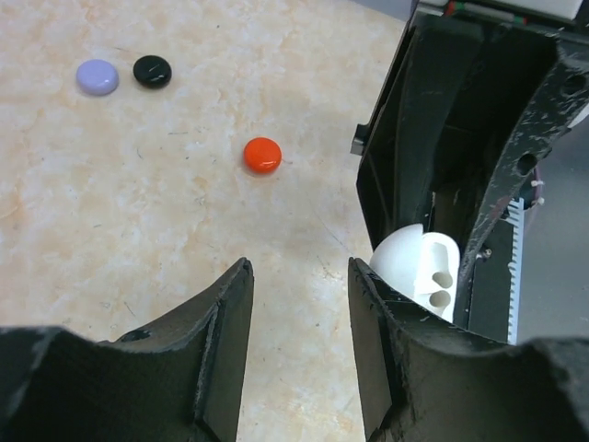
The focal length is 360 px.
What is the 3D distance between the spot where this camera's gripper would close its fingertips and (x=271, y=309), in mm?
272

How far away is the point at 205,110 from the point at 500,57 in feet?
1.366

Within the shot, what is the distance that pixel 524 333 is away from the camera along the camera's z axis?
0.445m

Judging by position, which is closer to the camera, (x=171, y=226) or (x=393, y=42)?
(x=171, y=226)

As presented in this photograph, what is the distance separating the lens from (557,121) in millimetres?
137

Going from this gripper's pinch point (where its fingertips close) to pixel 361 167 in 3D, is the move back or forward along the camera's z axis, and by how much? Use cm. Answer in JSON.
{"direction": "forward", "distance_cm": 5.2}

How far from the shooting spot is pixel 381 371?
0.087 m

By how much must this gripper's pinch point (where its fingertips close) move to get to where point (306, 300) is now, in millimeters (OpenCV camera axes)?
(8, 73, 269)

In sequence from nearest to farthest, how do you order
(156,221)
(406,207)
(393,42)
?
(406,207) → (156,221) → (393,42)

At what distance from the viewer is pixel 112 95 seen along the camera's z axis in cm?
47.2

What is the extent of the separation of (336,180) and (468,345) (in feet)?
1.403

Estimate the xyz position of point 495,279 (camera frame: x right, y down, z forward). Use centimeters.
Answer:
(25.6, 7.5, 46.5)

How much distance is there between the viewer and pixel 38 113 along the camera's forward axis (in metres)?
0.444

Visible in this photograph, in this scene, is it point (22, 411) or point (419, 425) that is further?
point (419, 425)

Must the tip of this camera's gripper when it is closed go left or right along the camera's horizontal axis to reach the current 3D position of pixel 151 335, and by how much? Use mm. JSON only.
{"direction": "left", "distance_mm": 32}

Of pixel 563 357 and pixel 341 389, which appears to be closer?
pixel 563 357

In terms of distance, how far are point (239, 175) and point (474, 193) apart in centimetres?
34.2

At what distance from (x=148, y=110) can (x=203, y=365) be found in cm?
46.9

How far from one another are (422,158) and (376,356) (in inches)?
3.60

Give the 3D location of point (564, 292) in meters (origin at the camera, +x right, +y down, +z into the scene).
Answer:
(0.356, 0.095, 0.477)

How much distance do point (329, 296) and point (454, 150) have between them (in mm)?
277

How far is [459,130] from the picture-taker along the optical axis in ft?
0.559

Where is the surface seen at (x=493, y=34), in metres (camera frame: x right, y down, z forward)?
(0.073, -0.070, 0.132)

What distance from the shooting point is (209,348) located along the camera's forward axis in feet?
0.267

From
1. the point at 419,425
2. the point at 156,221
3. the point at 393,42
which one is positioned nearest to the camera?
the point at 419,425

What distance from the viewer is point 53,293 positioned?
373mm

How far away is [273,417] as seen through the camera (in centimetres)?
36.8
